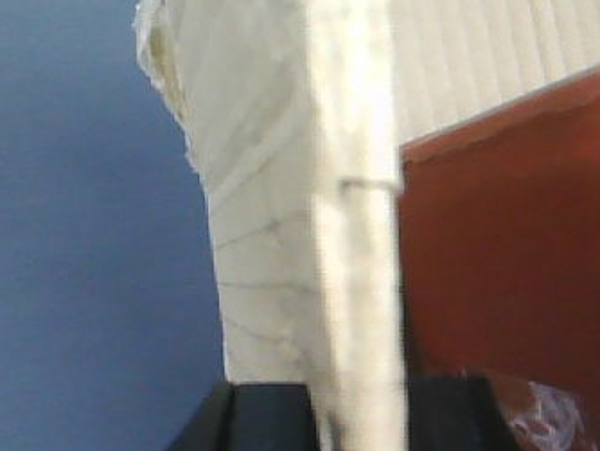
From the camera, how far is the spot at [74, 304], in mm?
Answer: 460
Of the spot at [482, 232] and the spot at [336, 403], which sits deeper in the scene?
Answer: spot at [482, 232]
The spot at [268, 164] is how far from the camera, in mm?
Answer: 112
